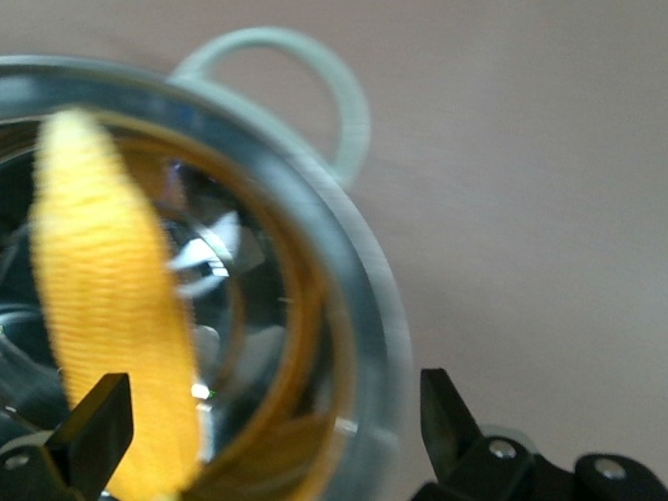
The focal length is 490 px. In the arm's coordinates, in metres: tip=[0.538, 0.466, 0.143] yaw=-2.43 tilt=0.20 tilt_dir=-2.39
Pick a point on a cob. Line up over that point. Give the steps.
Cob: pixel (109, 298)
Spot straight below the gripper: (248, 286)
Error right in the image ~ -0.059 m
Error up in the image ~ 0.018 m (measured parallel to the ground, though from here the point appears below the landing spot)
Image right, in the arm's axes = (cos(yaw), sin(yaw)) = (cos(-2.43), sin(-2.43)) = (-0.757, -0.653)
Image up, in the arm's axes = (-sin(yaw), cos(yaw)) = (0.653, -0.757)
Move = error right * image right + error up * image up = -0.059 * (-0.757, -0.653) + 0.018 * (0.653, -0.757) = (0.056, 0.025) m
Goal = tip + move = (0.538, 0.466) + (0.056, 0.025) = (0.594, 0.491) m
Distance to move = sqrt(0.056**2 + 0.025**2) = 0.061 m
Lined up to begin with (within 0.02 m)? 0.061 >= 0.02, so no
